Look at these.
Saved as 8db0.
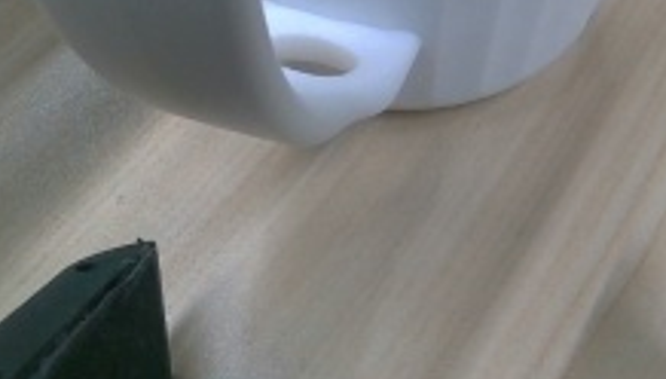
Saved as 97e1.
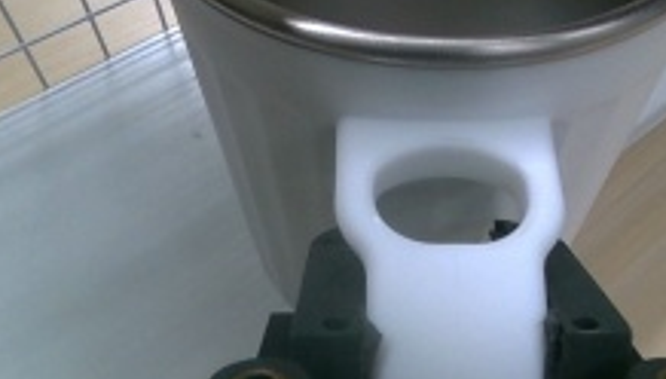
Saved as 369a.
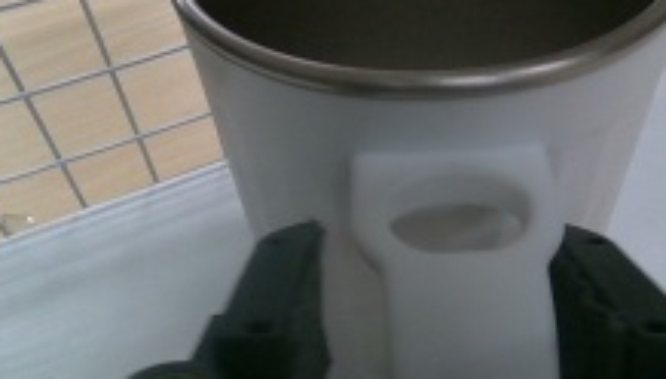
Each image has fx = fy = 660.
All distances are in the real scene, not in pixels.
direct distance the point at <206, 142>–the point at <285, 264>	172 millimeters
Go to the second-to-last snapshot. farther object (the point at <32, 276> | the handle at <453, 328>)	the point at <32, 276>
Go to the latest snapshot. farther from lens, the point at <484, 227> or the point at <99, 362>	the point at <99, 362>
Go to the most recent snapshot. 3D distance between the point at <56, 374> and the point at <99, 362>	11 millimeters
